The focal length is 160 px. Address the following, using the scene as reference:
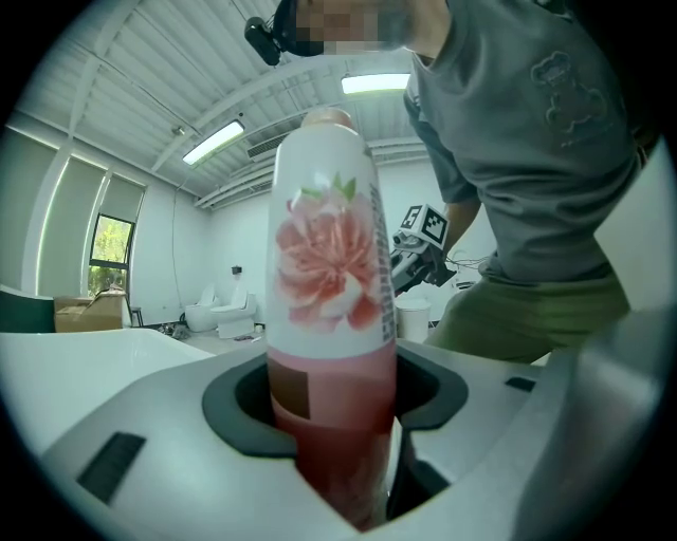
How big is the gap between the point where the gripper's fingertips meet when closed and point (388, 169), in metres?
2.70

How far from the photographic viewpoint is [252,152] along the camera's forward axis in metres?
1.85

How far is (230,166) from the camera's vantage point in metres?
2.23

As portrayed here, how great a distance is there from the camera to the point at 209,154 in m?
1.82

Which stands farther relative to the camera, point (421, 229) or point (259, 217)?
point (259, 217)

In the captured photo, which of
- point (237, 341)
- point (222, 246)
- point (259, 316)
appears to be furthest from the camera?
point (222, 246)

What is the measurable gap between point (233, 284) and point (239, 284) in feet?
0.56

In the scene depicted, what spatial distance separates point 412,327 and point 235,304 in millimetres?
2340

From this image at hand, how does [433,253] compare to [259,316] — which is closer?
[433,253]

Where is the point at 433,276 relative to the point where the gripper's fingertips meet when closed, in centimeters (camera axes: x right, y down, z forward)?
(16.9, -3.6, 15.6)

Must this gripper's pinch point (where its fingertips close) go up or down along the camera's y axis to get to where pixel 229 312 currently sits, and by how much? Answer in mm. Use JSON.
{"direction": "down", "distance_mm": 551}

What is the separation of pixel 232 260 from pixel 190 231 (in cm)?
119.7

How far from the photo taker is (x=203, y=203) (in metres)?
2.64

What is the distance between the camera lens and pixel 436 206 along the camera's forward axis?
1955 millimetres

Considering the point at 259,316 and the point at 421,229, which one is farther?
the point at 259,316

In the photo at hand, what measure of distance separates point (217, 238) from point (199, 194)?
100.7 cm

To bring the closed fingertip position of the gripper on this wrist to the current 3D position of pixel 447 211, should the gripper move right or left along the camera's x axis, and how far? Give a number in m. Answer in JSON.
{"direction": "right", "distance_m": 0.235}

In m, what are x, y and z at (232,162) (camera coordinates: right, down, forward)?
(-1.796, -1.810, 2.151)

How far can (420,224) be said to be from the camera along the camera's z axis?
0.23m

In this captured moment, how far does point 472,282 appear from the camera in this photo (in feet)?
5.52

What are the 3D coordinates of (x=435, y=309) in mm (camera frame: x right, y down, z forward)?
(1251, 535, 1798)

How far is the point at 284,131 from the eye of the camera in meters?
1.78

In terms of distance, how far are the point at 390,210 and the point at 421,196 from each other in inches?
20.49

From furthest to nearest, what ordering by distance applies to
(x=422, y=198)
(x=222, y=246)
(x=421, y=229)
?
(x=222, y=246) > (x=422, y=198) > (x=421, y=229)

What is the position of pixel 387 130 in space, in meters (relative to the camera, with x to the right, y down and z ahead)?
(0.750, -2.015, 1.854)

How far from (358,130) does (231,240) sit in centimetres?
289.8

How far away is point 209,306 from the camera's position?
214.6 centimetres
